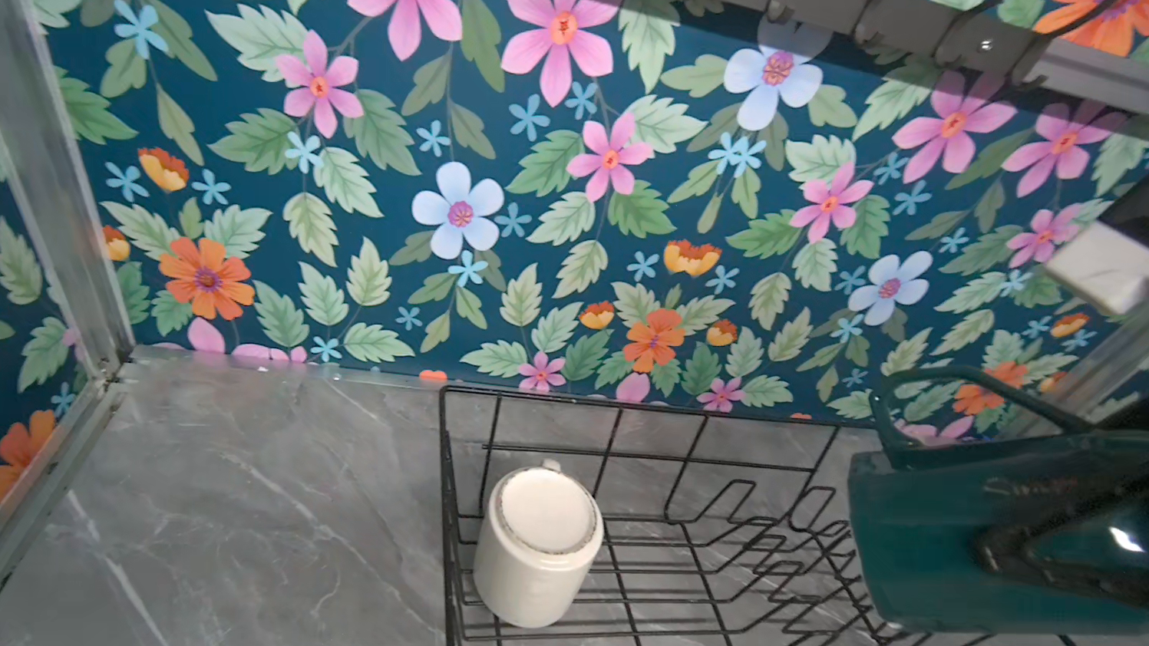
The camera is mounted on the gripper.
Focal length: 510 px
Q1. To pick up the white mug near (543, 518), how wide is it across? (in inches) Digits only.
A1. 3.0

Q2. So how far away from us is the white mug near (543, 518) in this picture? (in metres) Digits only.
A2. 0.355

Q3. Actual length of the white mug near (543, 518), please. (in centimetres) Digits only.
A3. 10.9

